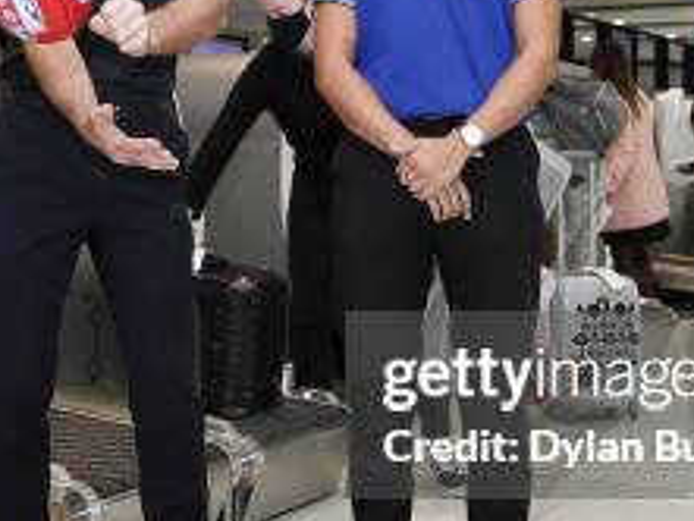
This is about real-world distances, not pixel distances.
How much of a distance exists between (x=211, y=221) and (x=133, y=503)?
2.46 meters

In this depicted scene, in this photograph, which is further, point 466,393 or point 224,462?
point 224,462

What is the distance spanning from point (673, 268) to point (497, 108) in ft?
25.8

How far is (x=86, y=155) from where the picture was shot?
2.77 meters

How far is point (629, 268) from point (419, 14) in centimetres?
620

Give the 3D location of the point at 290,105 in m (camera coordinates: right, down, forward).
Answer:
(-0.17, -0.46, 4.77)

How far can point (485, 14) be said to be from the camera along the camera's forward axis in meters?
2.80

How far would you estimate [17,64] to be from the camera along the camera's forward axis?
2773 millimetres

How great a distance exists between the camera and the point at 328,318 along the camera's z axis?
17.0ft

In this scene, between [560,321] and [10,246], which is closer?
[10,246]

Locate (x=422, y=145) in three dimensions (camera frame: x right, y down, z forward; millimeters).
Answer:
(123, -189, 2707)

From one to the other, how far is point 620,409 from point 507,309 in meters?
3.38

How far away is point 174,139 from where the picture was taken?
2.89m

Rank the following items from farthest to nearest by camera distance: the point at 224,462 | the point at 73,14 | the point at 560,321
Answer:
the point at 560,321
the point at 224,462
the point at 73,14

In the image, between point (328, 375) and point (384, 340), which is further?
point (328, 375)

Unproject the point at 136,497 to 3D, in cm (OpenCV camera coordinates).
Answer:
(-45, 51, 350)

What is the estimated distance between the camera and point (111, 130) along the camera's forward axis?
2682mm

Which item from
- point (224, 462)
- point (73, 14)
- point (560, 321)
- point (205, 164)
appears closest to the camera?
point (73, 14)

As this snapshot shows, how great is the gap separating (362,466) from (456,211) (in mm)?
498

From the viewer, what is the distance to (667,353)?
7.99 metres

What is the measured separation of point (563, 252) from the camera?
239 inches

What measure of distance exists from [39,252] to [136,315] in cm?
21

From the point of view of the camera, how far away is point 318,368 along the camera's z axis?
16.8 feet
